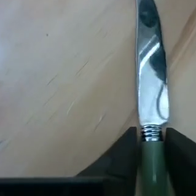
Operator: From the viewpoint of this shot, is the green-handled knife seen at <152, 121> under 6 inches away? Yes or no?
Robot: Yes.
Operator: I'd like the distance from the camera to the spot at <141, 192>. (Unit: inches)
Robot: 3.4 inches.
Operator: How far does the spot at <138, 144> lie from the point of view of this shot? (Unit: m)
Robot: 0.092 meters.
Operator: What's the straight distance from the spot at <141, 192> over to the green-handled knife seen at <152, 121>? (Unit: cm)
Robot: 3.2 centimeters.
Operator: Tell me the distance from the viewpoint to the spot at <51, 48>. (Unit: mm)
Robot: 122 millimeters.
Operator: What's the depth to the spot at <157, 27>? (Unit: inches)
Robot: 4.3 inches.
